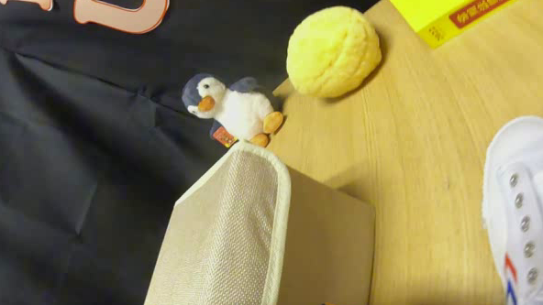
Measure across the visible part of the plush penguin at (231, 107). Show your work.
Physical size: about 21.6 cm
Edge pixels: (182, 99), (284, 116)
Size in the image = sqrt((284 - 182)^2 + (116 - 99)^2) = 103 px
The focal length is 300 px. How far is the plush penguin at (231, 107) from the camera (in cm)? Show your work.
Depth = focal length * physical size / size in the image = 300 * 21.6 / 103 = 62.9 cm
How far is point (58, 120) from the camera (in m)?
0.922
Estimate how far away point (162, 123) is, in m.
1.043
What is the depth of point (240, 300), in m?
0.188
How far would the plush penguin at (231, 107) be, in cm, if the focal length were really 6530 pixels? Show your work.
Depth = focal length * physical size / size in the image = 6530 * 21.6 / 103 = 1369.4 cm
